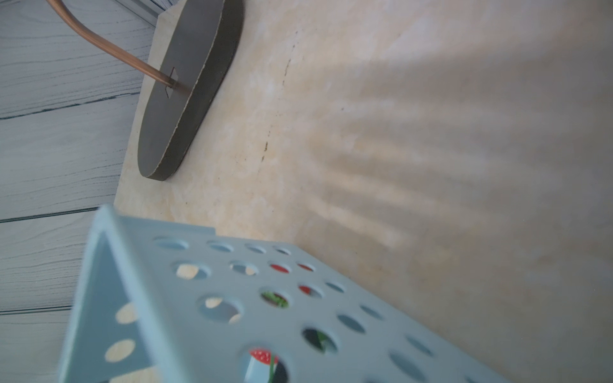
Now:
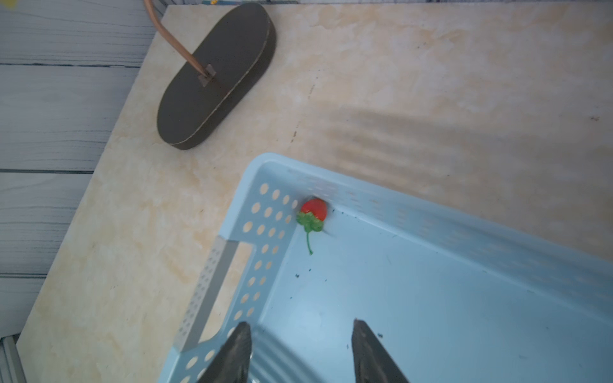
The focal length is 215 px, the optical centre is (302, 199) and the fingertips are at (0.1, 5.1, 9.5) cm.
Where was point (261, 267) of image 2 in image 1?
out of view
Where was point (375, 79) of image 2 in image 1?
[390, 18]
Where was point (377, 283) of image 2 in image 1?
out of view
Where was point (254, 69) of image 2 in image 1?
[212, 59]
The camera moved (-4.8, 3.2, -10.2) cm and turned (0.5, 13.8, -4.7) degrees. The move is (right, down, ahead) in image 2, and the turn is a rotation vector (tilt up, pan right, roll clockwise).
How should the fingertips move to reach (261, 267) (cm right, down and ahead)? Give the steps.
Same point in image 1: out of view, so can't triangulate
Estimated depth: about 18.8 cm
Right of the camera: about -3.6 cm
Down from the camera: about 5.6 cm
Offset = (right, down, depth) - fingertips = (-3.6, 5.6, 18.8) - (0.1, 5.1, 9.5) = (-3.7, 0.5, 9.3) cm
Between the fingers? no
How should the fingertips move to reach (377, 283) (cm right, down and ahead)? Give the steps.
Same point in image 1: out of view, so can't triangulate
Estimated depth: about 17.6 cm
Right of the camera: about 6.1 cm
Down from the camera: about 6.5 cm
Offset = (right, down, depth) - fingertips = (6.1, 6.5, 17.6) - (0.1, 5.1, 9.5) = (6.0, 1.4, 8.1) cm
Between the fingers? no
